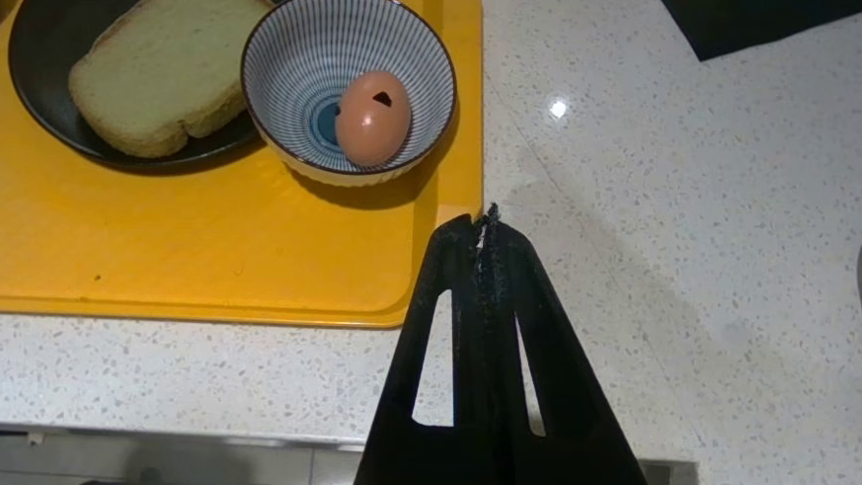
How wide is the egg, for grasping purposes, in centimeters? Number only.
4.0
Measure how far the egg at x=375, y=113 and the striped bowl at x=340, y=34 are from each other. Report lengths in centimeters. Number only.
6.1
